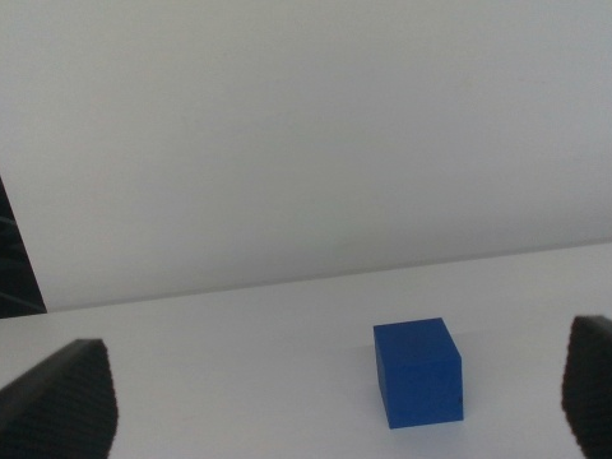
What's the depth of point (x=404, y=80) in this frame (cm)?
roughly 56.9 centimetres
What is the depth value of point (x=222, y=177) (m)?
roughly 0.600 metres
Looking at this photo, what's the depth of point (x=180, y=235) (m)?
roughly 0.623 metres
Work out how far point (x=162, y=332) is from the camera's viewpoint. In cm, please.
roughly 54.6 centimetres
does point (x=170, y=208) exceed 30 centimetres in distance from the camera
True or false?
true
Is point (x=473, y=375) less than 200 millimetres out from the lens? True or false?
false
